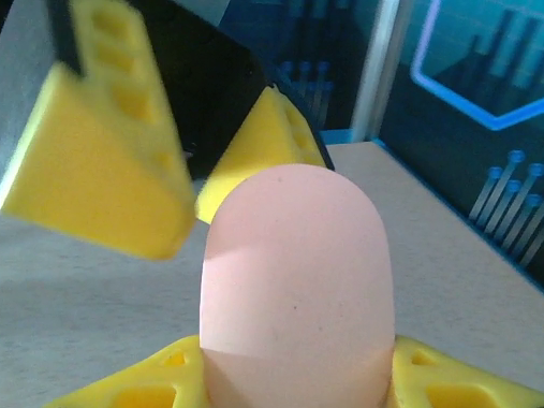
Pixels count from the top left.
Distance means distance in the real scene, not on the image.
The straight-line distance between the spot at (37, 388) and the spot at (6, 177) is thirty-seven centimetres.
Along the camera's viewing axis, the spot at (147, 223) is nine centimetres out.
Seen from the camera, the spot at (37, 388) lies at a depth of thirty-seven centimetres.
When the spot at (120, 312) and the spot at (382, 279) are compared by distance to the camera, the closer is the spot at (382, 279).
